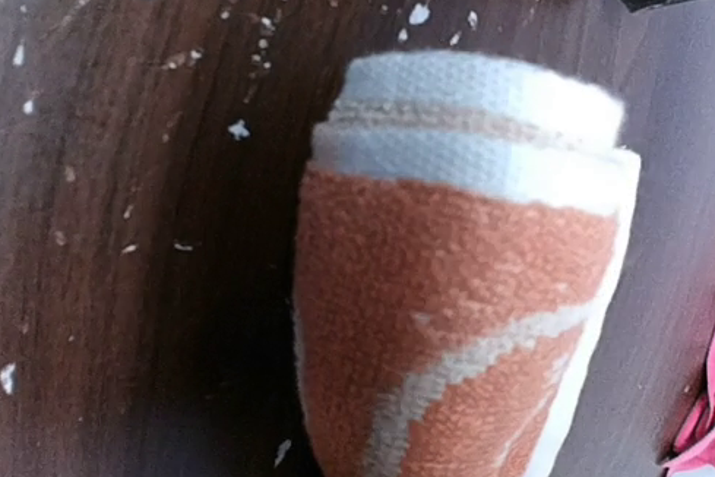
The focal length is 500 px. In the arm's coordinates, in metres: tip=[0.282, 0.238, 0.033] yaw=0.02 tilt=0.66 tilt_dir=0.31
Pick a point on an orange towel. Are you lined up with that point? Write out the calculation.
Orange towel: pixel (468, 188)
Where the gripper would land, going straight down: (341, 390)
Gap right in the image ≈ -0.009 m (measured in the arm's xy plane; from this camera angle, the point appears right of the landing spot)
Gap up in the image ≈ 0.061 m
Image right, in the arm's axes = (cos(yaw), sin(yaw)) = (cos(0.02), sin(0.02)) = (1.000, 0.020)
Image up, in the arm's axes = (-sin(yaw), cos(yaw)) = (-0.020, 1.000)
Move = gap right × image right + gap up × image up = -0.009 × (1.000, 0.020) + 0.061 × (-0.020, 1.000) = (-0.010, 0.061) m
Target = tip + move = (0.282, 0.238) + (-0.010, 0.061) = (0.272, 0.299) m
Length of the move = √((-0.010)² + 0.061²) = 0.062 m
Lined up (within 0.02 m)? 0.062 ≥ 0.02, so no
